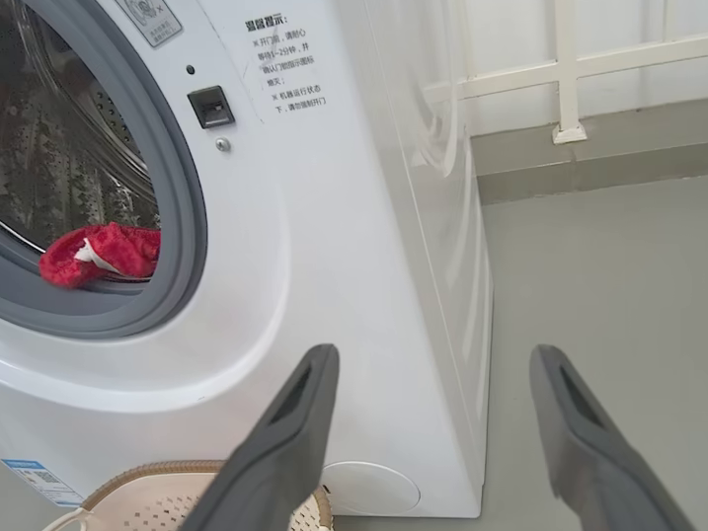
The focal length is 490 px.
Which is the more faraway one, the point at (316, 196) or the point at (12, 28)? The point at (12, 28)
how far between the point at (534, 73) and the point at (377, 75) 94.9 centimetres
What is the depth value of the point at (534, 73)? 110.3 centimetres
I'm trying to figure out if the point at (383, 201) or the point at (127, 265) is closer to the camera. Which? The point at (383, 201)
